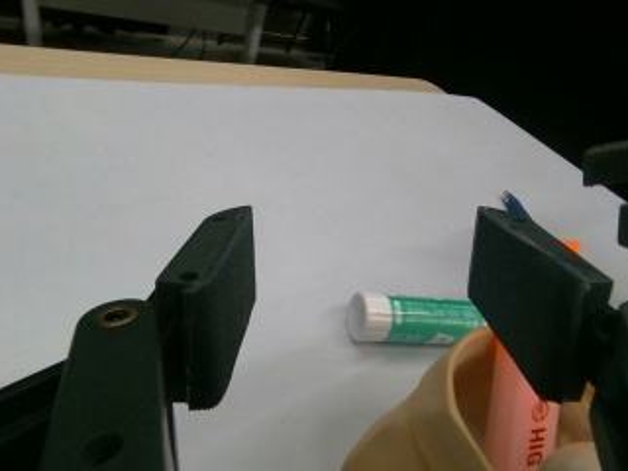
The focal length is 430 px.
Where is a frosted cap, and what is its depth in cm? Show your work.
Location: (371, 314)
Opposite edges: (369, 293), (369, 340)
Span in pixels = 340 − 293 = 47 px
True span ≈ 2.4 cm
Depth = focal length × true span ÷ span in pixels = 430 × 2.4 ÷ 47 = 22.0 cm
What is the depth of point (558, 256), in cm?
8.2
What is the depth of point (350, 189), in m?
0.334
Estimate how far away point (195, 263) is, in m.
0.080
